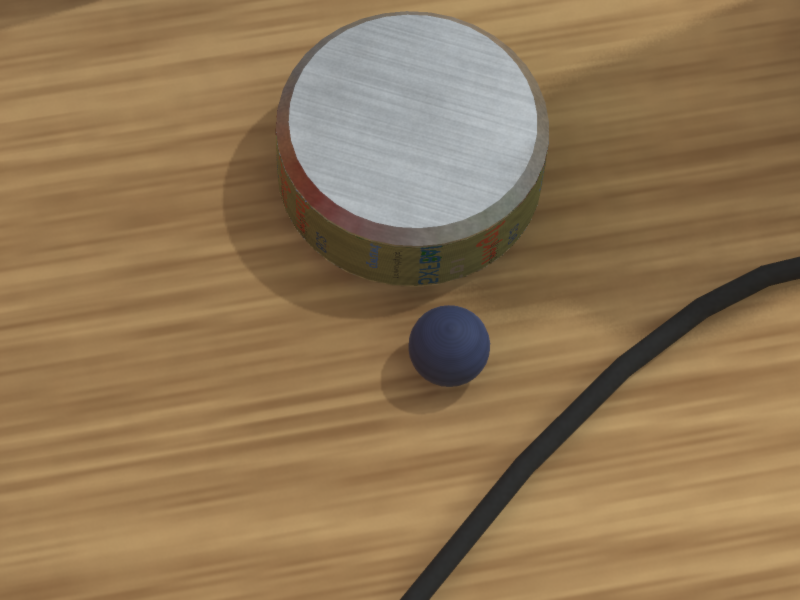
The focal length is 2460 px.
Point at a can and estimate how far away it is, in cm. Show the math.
Location: (411, 148)
Opposite edges: (412, 11), (412, 286)
Apparent span = 286 - 11 = 275 px
True span ≈ 8.8 cm
Distance = focal length × true span / apparent span = 2460 × 8.8 / 275 = 78.7 cm
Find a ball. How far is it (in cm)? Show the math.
Location: (449, 346)
Opposite edges: (408, 346), (489, 346)
Apparent span = 489 - 408 = 81 px
True span ≈ 2.4 cm
Distance = focal length × true span / apparent span = 2460 × 2.4 / 81 = 72.9 cm
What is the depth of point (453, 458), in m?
0.746
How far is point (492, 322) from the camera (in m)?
0.767
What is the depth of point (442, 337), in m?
0.737
